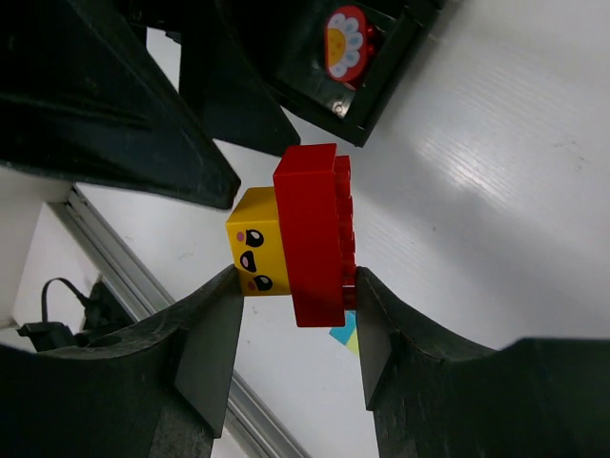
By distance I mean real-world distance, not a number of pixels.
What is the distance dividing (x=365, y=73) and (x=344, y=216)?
232 millimetres

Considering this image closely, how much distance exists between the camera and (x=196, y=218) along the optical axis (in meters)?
0.468

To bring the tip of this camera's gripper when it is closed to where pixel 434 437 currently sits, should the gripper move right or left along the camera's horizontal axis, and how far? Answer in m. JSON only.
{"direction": "right", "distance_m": 0.025}

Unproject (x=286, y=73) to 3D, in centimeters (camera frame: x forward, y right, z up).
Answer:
(38.6, -2.8, 15.8)

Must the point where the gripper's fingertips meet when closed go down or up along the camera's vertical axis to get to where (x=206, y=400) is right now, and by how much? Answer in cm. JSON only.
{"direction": "down", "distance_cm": 2.6}

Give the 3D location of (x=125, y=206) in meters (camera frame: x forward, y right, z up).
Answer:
(0.541, -0.273, 0.029)

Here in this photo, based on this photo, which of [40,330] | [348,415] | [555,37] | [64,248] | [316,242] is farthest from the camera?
[64,248]

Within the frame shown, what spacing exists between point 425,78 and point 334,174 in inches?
9.82

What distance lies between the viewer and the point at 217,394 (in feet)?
0.351

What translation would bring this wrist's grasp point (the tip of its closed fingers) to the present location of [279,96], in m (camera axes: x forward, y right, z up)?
(0.153, -0.021, 0.124)

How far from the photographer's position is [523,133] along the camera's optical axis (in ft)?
0.939

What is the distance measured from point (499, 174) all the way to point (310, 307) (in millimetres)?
229

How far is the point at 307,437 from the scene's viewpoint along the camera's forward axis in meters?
0.406

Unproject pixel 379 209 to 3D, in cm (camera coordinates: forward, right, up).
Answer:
(34.8, 6.2, 1.6)

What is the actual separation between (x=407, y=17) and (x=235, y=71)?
160mm

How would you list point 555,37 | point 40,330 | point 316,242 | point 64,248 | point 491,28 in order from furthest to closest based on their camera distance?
point 64,248 > point 40,330 > point 491,28 > point 555,37 > point 316,242

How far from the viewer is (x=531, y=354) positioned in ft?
0.109

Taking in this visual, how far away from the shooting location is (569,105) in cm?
27.0

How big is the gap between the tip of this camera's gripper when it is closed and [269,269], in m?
0.019

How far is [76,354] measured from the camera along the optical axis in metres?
0.061

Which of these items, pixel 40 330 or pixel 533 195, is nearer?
pixel 533 195

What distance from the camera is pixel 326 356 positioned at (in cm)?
38.7

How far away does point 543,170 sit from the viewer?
281 mm

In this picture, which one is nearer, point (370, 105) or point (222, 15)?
point (222, 15)

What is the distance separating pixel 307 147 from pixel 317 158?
0.014 meters

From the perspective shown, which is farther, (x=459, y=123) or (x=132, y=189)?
(x=459, y=123)

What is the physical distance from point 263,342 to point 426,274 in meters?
0.205
